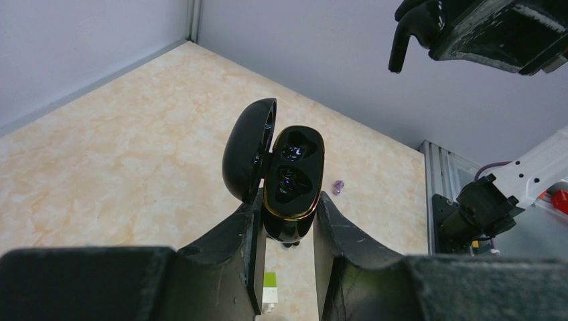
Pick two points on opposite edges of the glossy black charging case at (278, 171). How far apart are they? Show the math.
Physical size: about 4.2 cm
Opposite edges: (230, 134), (317, 201)
Size in the image = sqrt((317 - 230)^2 + (201 - 134)^2) = 110 px
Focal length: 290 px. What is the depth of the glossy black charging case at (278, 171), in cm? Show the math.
Depth = focal length * physical size / size in the image = 290 * 4.2 / 110 = 11.1 cm
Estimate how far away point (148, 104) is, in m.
0.570
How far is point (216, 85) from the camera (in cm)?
68.4
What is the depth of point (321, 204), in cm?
11.7
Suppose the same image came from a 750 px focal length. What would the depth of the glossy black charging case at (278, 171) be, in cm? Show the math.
Depth = focal length * physical size / size in the image = 750 * 4.2 / 110 = 28.6 cm
